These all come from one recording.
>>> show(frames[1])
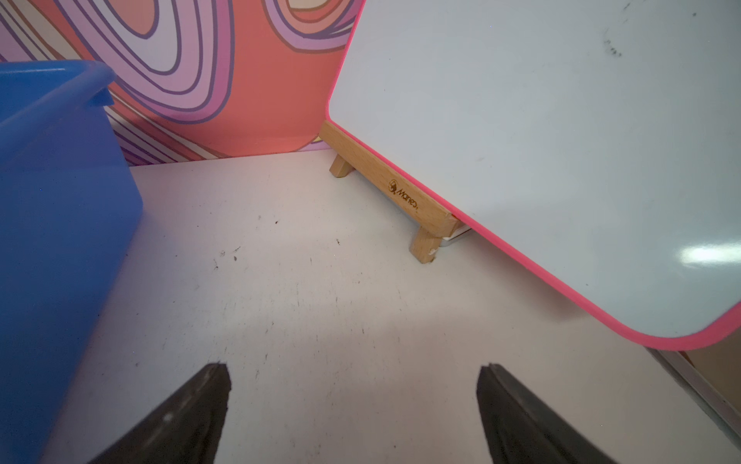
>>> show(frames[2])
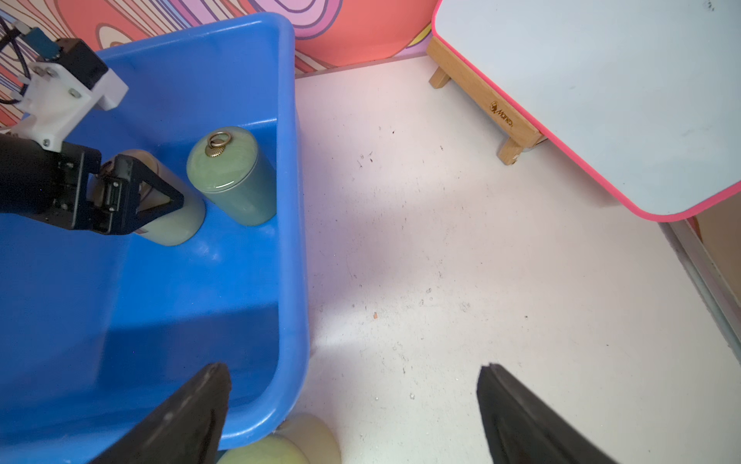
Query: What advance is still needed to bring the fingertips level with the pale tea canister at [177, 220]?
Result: 0.231 m
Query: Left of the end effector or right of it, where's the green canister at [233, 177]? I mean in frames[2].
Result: left
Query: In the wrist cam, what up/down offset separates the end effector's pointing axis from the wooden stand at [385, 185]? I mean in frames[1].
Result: 0.015 m up
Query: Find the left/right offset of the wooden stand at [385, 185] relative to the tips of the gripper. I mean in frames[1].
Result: 0.023 m to the right
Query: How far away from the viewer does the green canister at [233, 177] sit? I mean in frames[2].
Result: 0.272 m
